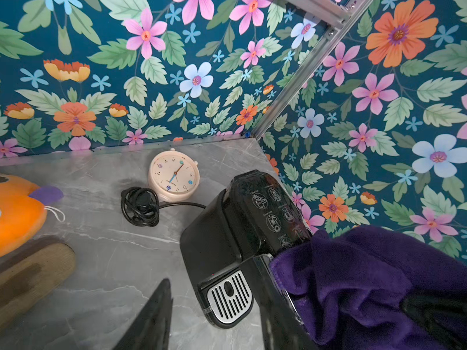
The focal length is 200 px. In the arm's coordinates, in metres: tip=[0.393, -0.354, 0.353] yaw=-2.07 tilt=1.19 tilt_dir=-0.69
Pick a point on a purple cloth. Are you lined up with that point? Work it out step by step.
Purple cloth: pixel (348, 278)
Going straight down, the gripper lands at: (135, 329)
Offset right in the picture ≈ 0.140 m
Offset up in the picture ≈ 0.022 m
Picture right, in the arm's axes = (cos(yaw), sin(yaw)) = (cos(-2.07), sin(-2.07)) = (-0.479, -0.878)
Picture up, in the arm's axes = (-sin(yaw), cos(yaw)) = (0.878, -0.479)
Move = offset right * picture right + offset up * picture up = 0.140 * (-0.479, -0.878) + 0.022 * (0.878, -0.479) = (-0.048, -0.133) m
New position = tip + move = (0.393, -0.354) + (-0.048, -0.133) = (0.345, -0.487) m
Distance to move = sqrt((-0.048)^2 + (-0.133)^2) = 0.141 m
Lined up (within 0.02 m)? 0.141 >= 0.02, so no
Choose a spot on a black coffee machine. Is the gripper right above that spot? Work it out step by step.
Black coffee machine: pixel (250, 224)
Going straight down, the gripper lands at: (135, 329)
Offset right in the picture ≈ 0.097 m
Offset up in the picture ≈ 0.098 m
Picture right, in the arm's axes = (cos(yaw), sin(yaw)) = (cos(-2.07), sin(-2.07)) = (-0.479, -0.878)
Picture up, in the arm's axes = (-sin(yaw), cos(yaw)) = (0.878, -0.479)
Move = offset right * picture right + offset up * picture up = 0.097 * (-0.479, -0.878) + 0.098 * (0.878, -0.479) = (0.040, -0.132) m
New position = tip + move = (0.393, -0.354) + (0.040, -0.132) = (0.433, -0.486) m
Distance to move = sqrt(0.040^2 + (-0.132)^2) = 0.138 m
Lined up (within 0.02 m)? 0.138 >= 0.02, so no
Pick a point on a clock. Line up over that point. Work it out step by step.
Clock: pixel (172, 171)
Going straight down, the gripper lands at: (135, 329)
Offset right in the picture ≈ 0.009 m
Offset up in the picture ≈ 0.295 m
Picture right, in the arm's axes = (cos(yaw), sin(yaw)) = (cos(-2.07), sin(-2.07)) = (-0.479, -0.878)
Picture up, in the arm's axes = (-sin(yaw), cos(yaw)) = (0.878, -0.479)
Move = offset right * picture right + offset up * picture up = 0.009 * (-0.479, -0.878) + 0.295 * (0.878, -0.479) = (0.255, -0.149) m
New position = tip + move = (0.393, -0.354) + (0.255, -0.149) = (0.648, -0.503) m
Distance to move = sqrt(0.255^2 + (-0.149)^2) = 0.295 m
Already lined up (within 0.02 m)? 0.295 >= 0.02, so no
